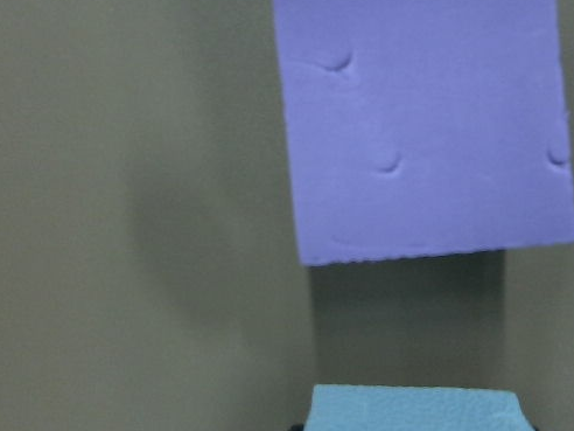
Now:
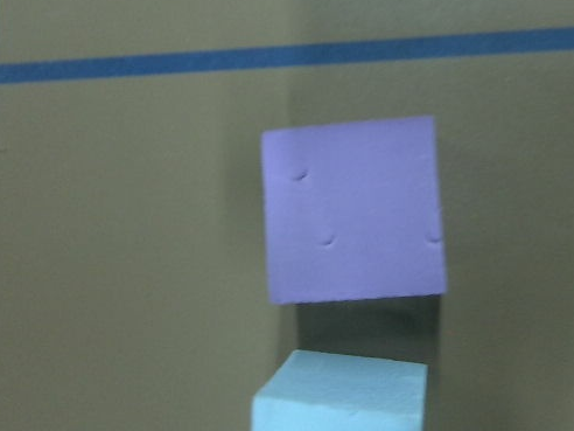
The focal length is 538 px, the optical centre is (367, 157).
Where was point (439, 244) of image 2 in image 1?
[566, 168]
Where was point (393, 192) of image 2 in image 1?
[494, 86]
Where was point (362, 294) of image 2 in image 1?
[446, 248]
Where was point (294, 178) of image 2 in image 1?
[331, 66]
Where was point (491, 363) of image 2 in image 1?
[567, 326]
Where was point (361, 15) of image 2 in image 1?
out of view
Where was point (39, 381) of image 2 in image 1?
out of view
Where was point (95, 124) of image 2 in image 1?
out of view
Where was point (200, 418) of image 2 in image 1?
[173, 419]
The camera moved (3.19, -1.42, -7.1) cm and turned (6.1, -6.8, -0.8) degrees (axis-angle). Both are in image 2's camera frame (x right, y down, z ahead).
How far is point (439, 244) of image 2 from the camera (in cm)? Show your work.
Same point in image 1: (566, 168)
Lens distortion: small
With the camera's turn undone = (566, 168) rotated by (-6.1, 6.8, 0.8) degrees = (644, 231)
Disparity in x = 644 - 439 = 205 px
Pixels from centre = 644 - 367 = 277 px
Depth = (focal length * move right - pixels from centre * move ahead) / disparity = (538 * 3.19 - 277 * (-7.1)) / 205 = (1716.22 - (-1966.7)) / 205 = 3682.92 / 205 = 18.0 cm
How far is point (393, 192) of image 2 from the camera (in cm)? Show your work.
Same point in image 1: (494, 86)
Lens distortion: small
With the camera's turn undone = (494, 86) rotated by (-6.1, 6.8, 0.8) degrees = (563, 145)
Disparity in x = 563 - 393 = 170 px
Pixels from centre = 563 - 367 = 196 px
Depth = (focal length * move right - pixels from centre * move ahead) / disparity = (538 * 3.19 - 196 * (-7.1)) / 170 = (1716.22 - (-1391.6)) / 170 = 3107.82 / 170 = 18.3 cm
